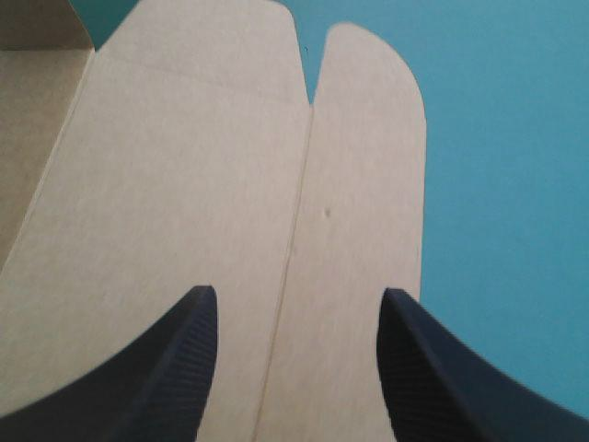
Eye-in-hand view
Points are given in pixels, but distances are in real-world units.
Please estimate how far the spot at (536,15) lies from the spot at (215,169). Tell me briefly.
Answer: Somewhere around 13.9 inches.
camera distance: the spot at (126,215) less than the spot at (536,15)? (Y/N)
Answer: Y.
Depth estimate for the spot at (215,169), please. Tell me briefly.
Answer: Depth: 14.0 inches.
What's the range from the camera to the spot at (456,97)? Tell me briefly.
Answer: Around 16.1 inches.
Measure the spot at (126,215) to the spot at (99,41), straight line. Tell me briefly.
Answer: approx 6.5 inches
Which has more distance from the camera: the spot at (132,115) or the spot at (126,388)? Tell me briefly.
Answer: Farther: the spot at (132,115)
